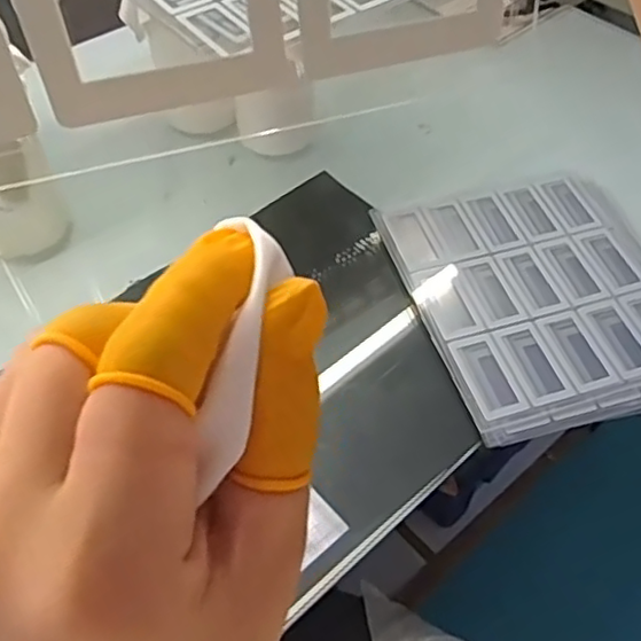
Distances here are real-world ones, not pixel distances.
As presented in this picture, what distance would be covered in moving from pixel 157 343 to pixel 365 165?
0.758 meters

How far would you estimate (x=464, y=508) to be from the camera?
3.717 ft

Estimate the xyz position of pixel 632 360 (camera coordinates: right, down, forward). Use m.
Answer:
(0.274, 0.035, 0.596)

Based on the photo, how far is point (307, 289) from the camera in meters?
0.148

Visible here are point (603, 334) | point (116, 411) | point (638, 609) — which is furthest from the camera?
point (638, 609)

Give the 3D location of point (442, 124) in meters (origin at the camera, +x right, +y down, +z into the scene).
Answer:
(0.149, -0.241, 0.837)

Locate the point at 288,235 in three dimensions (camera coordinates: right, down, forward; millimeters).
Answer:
(-42, -114, 926)

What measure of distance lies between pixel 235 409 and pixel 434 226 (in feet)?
1.876

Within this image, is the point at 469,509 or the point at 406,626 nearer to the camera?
the point at 406,626

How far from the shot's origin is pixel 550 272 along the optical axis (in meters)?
0.657

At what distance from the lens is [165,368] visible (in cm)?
12.9

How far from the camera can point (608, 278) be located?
650 millimetres

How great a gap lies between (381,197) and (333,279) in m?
0.139

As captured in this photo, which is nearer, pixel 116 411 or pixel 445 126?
pixel 116 411

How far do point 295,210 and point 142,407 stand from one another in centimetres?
80.8

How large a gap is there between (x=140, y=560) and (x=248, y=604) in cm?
3.6

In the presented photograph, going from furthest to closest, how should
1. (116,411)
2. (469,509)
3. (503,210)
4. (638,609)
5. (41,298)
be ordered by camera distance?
(469,509)
(638,609)
(41,298)
(503,210)
(116,411)

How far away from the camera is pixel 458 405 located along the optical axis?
1.868 ft

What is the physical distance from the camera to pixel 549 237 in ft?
2.241

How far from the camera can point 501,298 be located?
2.088ft

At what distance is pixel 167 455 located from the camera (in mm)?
128

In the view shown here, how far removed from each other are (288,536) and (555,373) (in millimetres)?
481
